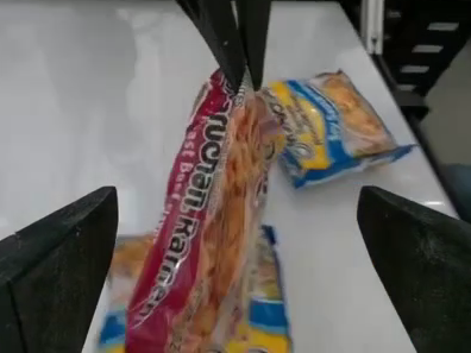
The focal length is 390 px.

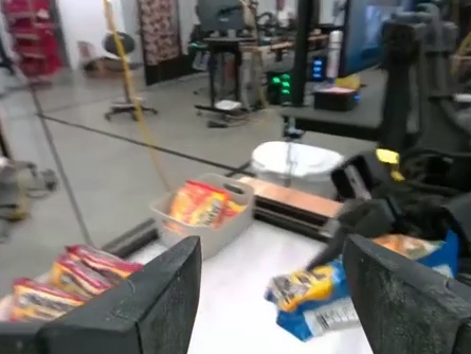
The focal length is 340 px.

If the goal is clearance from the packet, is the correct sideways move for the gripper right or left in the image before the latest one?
Left.
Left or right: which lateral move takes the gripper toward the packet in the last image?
Left.
